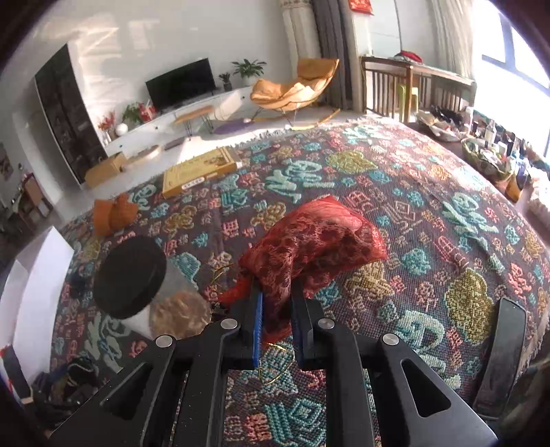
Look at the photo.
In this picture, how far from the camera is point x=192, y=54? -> ~188.2 centimetres
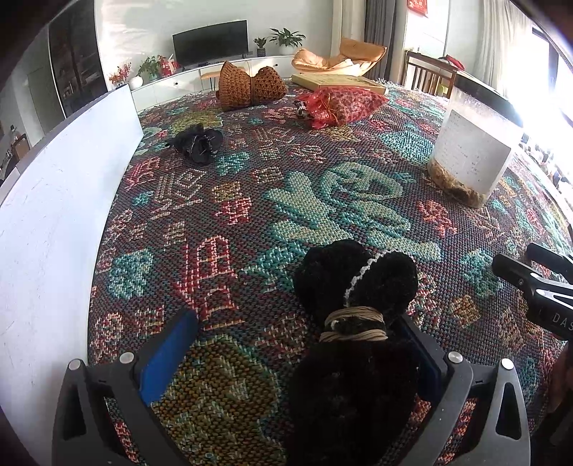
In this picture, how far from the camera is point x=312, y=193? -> ~16.7 centimetres
